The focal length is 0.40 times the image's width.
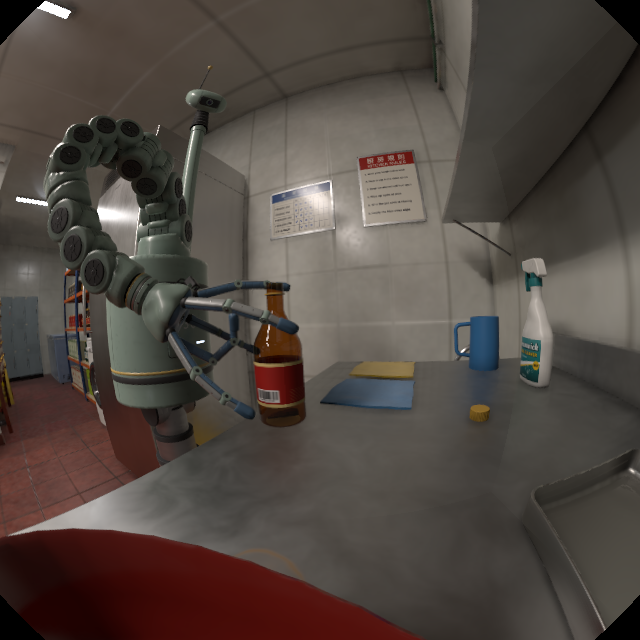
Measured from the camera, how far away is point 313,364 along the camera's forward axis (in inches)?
57.55

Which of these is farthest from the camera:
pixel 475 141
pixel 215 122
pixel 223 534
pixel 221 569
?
pixel 215 122

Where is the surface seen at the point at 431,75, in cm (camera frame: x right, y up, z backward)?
(77.6, 170.1, -105.4)

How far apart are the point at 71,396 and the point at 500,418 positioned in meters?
4.291

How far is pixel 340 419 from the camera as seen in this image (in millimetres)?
381

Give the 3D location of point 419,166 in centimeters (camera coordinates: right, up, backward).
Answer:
(56.1, 86.6, -117.6)

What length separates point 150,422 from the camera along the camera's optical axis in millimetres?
525

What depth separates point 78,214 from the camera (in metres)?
0.236

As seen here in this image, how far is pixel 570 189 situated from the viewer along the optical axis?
327mm

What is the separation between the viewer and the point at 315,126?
4.541 feet

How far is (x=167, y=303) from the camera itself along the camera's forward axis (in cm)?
28.9

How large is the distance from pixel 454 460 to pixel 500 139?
605 millimetres

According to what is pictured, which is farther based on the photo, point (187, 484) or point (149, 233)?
point (149, 233)

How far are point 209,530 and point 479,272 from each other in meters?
1.386

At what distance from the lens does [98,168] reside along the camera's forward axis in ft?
5.487

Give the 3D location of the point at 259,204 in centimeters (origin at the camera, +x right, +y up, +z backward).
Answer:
(-40.7, 77.7, -155.6)

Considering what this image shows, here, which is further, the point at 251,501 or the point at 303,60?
the point at 303,60

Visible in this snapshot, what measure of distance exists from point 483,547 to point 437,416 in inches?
10.18

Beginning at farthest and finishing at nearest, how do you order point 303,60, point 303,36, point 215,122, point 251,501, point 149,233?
1. point 215,122
2. point 303,60
3. point 303,36
4. point 149,233
5. point 251,501

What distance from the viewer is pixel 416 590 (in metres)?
0.083

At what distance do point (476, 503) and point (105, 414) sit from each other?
185.4cm

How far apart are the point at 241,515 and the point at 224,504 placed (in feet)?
0.076

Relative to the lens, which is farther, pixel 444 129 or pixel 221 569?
pixel 444 129
